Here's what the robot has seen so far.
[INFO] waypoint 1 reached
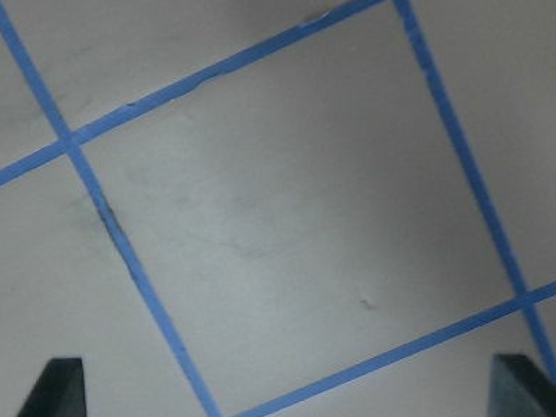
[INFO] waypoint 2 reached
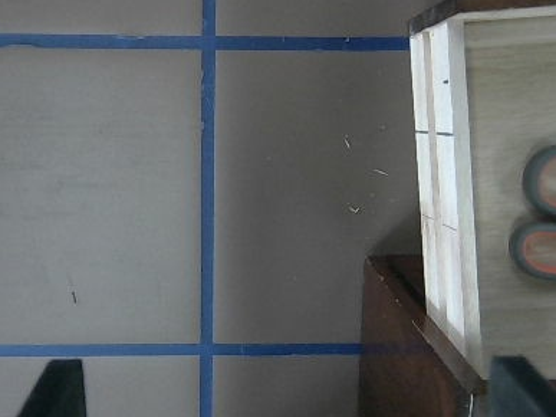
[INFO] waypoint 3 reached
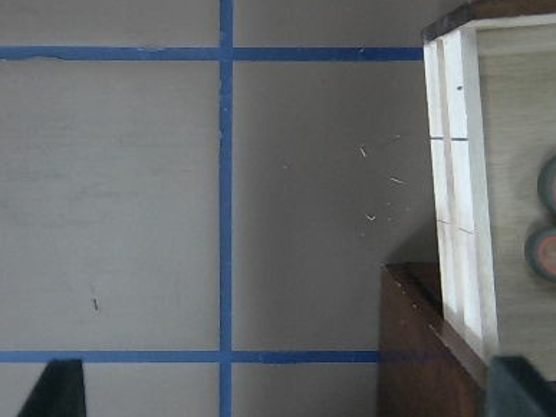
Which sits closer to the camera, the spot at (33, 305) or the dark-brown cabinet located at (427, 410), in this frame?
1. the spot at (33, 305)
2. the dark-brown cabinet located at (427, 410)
2. the dark-brown cabinet located at (427, 410)
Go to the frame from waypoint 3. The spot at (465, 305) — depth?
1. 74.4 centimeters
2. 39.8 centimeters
2. 39.8 centimeters
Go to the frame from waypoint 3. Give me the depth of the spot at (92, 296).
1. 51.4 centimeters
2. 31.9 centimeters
1. 51.4 centimeters
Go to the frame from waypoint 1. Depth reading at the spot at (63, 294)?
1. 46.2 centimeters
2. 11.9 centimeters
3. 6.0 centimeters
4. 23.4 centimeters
1. 46.2 centimeters
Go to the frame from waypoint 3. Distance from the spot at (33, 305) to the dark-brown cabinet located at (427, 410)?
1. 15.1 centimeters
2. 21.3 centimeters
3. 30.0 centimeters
3. 30.0 centimeters
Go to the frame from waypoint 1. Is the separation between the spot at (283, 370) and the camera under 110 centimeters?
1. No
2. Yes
2. Yes
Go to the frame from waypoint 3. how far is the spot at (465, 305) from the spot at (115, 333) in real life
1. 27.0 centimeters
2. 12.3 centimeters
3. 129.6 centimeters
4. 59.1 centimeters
1. 27.0 centimeters
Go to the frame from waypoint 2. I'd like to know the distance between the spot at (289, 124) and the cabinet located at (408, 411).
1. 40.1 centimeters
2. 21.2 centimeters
2. 21.2 centimeters
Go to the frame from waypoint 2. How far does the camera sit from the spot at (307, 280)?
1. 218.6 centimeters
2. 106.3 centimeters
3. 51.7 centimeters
3. 51.7 centimeters
